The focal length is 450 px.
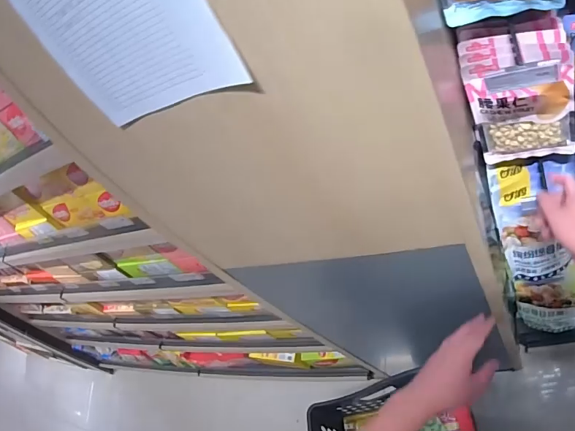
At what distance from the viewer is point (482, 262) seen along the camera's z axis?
64.2 centimetres

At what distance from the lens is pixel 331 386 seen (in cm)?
156.7

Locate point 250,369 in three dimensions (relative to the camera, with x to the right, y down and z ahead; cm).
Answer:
(-17.0, 58.8, 166.9)

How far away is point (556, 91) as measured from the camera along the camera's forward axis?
0.56 meters

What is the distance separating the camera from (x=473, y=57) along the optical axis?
578 millimetres

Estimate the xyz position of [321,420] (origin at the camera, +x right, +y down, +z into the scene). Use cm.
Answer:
(6.0, 55.5, 113.6)

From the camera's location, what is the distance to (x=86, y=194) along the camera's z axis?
836mm

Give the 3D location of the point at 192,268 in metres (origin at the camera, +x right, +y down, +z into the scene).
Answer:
(-0.221, 0.119, 1.003)

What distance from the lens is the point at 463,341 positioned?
0.54 m

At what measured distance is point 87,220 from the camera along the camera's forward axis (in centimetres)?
89.9

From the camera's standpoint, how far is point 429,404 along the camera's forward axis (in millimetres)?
481

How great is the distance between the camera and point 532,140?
0.66m

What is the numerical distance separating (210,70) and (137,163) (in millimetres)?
220
